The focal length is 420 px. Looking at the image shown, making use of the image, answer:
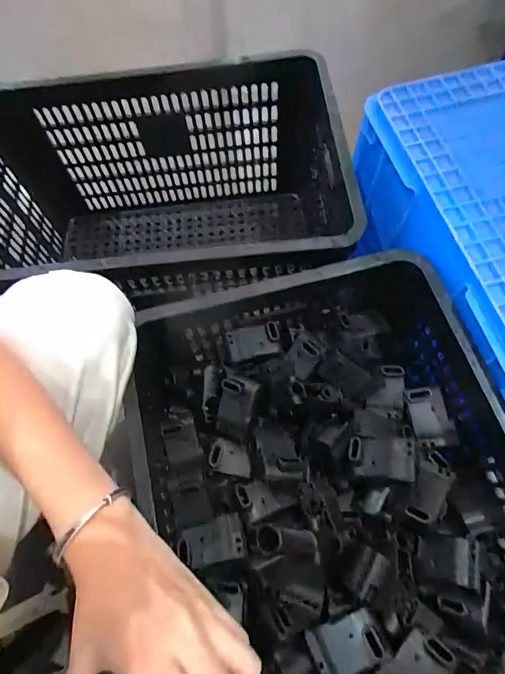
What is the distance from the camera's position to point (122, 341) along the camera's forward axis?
0.40 m

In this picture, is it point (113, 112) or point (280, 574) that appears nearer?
point (280, 574)

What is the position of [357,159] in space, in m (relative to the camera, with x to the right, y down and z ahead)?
(0.147, -0.250, 0.587)

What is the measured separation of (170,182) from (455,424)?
2.121 feet

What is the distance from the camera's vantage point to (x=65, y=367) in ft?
1.15

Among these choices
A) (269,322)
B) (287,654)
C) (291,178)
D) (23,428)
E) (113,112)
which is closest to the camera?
(23,428)

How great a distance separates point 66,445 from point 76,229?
25.68 inches

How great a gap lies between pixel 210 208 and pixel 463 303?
566 millimetres

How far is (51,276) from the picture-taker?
39.7 cm

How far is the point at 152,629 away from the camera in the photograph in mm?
221

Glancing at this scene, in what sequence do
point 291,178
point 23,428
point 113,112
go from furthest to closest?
1. point 291,178
2. point 113,112
3. point 23,428

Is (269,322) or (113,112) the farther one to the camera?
(113,112)

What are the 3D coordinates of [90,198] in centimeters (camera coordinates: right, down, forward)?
(-32.0, -27.5, 81.3)

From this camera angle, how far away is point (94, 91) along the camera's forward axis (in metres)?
0.60

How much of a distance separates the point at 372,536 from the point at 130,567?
0.30 m

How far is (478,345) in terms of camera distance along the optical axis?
0.44 m

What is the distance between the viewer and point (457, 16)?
3.787ft

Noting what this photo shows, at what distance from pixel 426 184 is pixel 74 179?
2.024 ft

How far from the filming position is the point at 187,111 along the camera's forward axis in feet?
2.21

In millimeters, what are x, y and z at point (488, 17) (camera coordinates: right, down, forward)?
(618, -840, 1098)

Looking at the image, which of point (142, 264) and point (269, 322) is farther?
point (269, 322)

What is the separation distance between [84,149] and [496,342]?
683mm

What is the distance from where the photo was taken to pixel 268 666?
0.45m
